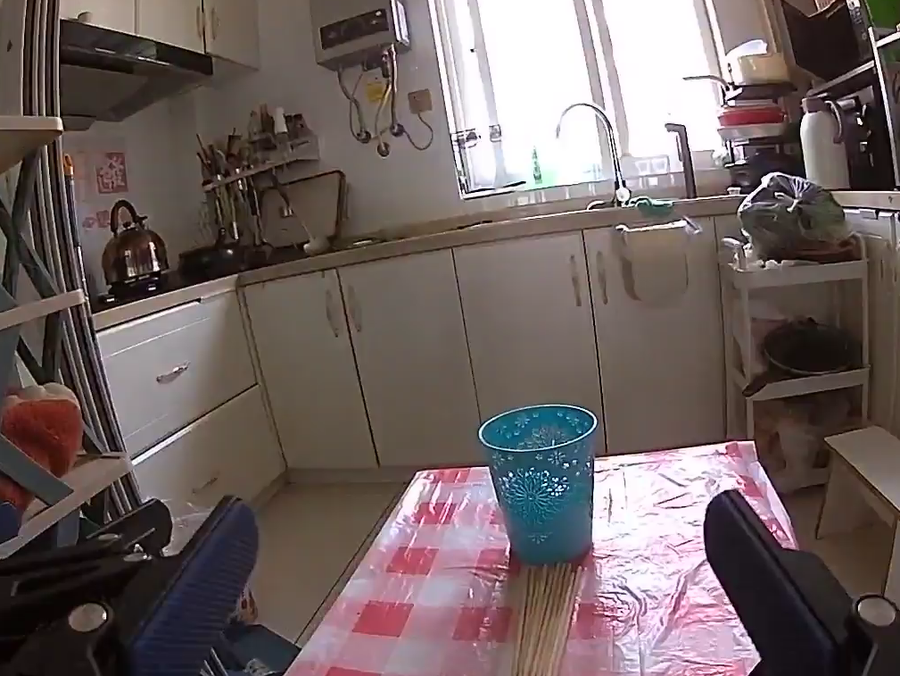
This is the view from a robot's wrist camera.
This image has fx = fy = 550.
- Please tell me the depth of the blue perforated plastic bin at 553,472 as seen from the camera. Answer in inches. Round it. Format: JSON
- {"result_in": 23}
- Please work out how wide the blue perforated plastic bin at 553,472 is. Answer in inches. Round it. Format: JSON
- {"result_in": 4}
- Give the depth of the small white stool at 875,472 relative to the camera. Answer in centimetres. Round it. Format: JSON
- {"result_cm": 89}
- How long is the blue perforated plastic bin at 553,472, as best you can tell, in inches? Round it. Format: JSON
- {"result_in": 8}
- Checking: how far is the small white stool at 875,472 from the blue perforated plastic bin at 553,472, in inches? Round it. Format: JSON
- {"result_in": 31}
